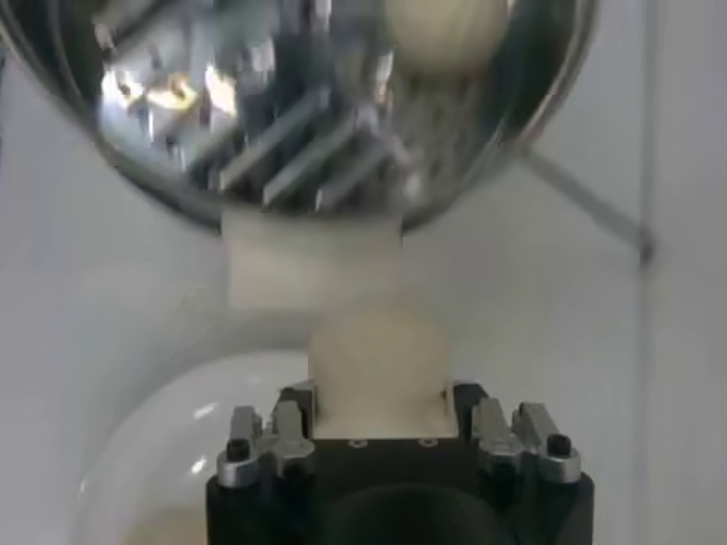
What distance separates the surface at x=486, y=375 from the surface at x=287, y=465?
approximately 321 mm

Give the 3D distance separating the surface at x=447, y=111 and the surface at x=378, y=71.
approximately 49 mm

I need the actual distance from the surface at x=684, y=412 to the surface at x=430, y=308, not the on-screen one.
approximately 265 mm

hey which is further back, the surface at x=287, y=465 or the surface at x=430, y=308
the surface at x=430, y=308

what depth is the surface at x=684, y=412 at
approximately 457 mm

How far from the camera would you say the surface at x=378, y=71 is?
approximately 298 mm

